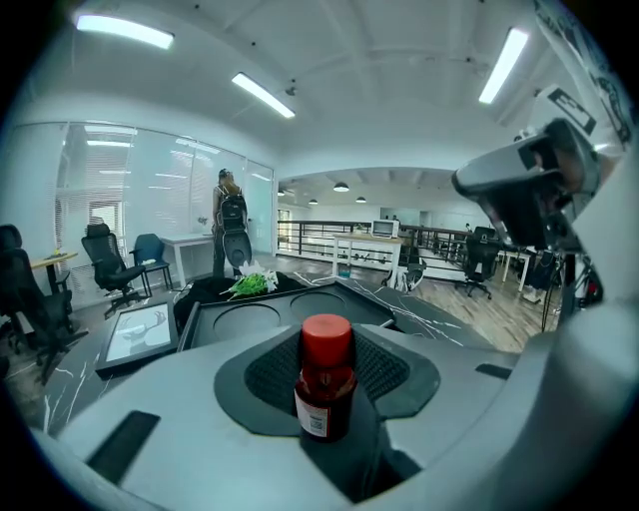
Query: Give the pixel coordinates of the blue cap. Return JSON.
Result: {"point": null}
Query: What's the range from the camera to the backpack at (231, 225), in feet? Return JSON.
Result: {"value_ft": 4.8}
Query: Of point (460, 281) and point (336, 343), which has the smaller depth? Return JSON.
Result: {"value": "point (336, 343)"}
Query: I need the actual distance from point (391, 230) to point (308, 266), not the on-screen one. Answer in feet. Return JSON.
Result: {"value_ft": 6.0}
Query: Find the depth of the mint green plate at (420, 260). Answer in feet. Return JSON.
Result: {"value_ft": null}
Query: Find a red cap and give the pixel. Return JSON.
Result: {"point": [326, 342]}
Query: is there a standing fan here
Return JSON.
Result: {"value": false}
